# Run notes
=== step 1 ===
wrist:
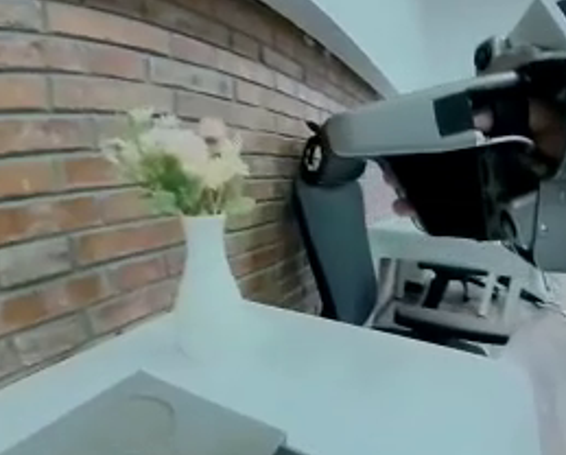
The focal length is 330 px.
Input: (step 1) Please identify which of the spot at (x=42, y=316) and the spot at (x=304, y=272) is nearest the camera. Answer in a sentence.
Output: Weighing the spot at (x=42, y=316) against the spot at (x=304, y=272) for camera distance, the nearer is the spot at (x=42, y=316).
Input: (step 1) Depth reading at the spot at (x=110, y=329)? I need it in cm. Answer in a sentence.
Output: The camera is separated from the spot at (x=110, y=329) by 46.7 cm.
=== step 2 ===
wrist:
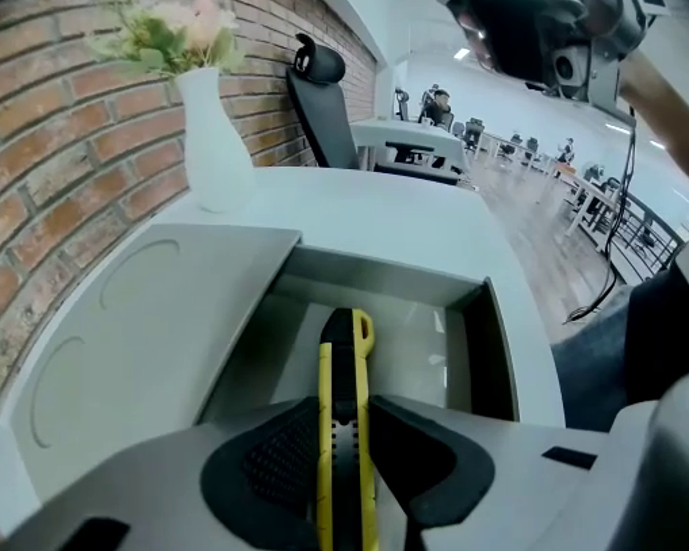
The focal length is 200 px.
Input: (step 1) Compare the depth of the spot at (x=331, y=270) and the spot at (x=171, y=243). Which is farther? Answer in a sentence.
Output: Between the spot at (x=331, y=270) and the spot at (x=171, y=243), the more distant from the lens is the spot at (x=331, y=270).
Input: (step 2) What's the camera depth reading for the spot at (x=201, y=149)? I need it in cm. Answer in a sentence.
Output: Relative to the camera, the spot at (x=201, y=149) sits at a depth of 22.0 cm.
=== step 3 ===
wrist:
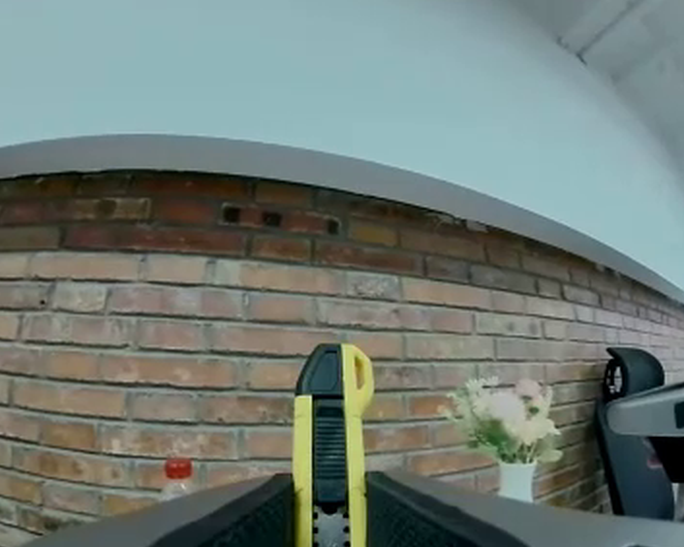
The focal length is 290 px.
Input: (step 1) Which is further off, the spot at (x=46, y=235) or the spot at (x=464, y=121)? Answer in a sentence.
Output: Of the spot at (x=46, y=235) and the spot at (x=464, y=121), the one with the larger depth is the spot at (x=46, y=235).
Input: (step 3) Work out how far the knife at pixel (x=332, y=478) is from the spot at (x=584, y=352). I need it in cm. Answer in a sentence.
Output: Between the knife at pixel (x=332, y=478) and the spot at (x=584, y=352), the distance is 96.6 cm.
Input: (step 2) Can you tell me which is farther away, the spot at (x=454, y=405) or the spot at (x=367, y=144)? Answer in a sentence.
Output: Of the spot at (x=454, y=405) and the spot at (x=367, y=144), the more remote from the camera is the spot at (x=367, y=144).
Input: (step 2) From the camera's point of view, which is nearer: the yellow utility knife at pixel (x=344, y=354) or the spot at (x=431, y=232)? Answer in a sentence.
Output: Between the yellow utility knife at pixel (x=344, y=354) and the spot at (x=431, y=232), the one closer to the camera is the yellow utility knife at pixel (x=344, y=354).
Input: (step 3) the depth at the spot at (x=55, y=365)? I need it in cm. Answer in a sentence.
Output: Relative to the camera, the spot at (x=55, y=365) sits at a depth of 34.4 cm.
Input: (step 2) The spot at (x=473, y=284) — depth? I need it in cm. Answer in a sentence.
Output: The scene depth at the spot at (x=473, y=284) is 14.9 cm.
